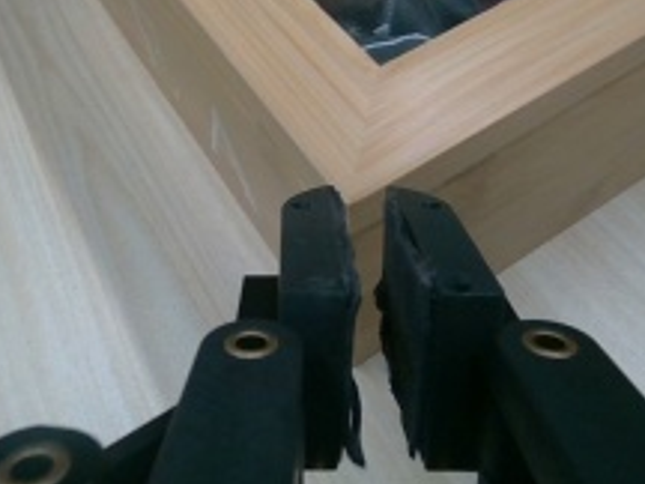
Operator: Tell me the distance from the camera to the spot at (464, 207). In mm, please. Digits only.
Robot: 145
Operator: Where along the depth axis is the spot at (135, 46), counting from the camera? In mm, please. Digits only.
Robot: 240
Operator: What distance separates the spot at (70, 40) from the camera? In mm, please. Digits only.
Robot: 261
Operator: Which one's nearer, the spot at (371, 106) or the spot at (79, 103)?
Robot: spot at (371, 106)
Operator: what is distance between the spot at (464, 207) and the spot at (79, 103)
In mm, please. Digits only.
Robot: 167
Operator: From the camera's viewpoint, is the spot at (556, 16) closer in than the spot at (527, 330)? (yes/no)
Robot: No.
